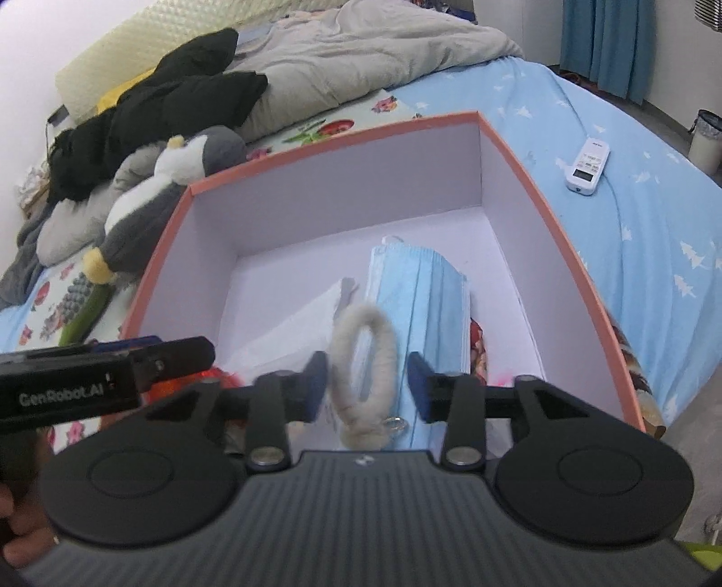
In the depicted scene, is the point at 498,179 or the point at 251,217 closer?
the point at 498,179

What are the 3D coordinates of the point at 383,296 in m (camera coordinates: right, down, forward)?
(0.012, 0.013, 0.244)

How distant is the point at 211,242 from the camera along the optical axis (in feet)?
1.131

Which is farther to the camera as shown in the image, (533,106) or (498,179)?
(533,106)

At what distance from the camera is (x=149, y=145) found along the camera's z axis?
51.8cm

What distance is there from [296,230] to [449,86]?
0.451 m

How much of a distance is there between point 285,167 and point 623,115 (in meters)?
0.620

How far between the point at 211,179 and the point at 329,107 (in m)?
0.374

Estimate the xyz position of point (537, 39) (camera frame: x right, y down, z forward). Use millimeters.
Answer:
(1036, -1464, 1455)

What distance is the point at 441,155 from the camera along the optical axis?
0.303m

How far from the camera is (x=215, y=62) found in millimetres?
691

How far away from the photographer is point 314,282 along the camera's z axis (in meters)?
0.346

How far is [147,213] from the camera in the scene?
363 mm

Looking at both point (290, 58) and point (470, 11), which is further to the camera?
point (470, 11)

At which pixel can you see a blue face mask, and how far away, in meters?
(420, 298), 0.231 meters

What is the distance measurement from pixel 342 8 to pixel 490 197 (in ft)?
3.378

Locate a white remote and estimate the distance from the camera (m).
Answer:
(585,166), 0.351 m

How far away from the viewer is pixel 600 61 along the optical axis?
1300 millimetres

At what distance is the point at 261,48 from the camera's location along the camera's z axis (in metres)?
0.796
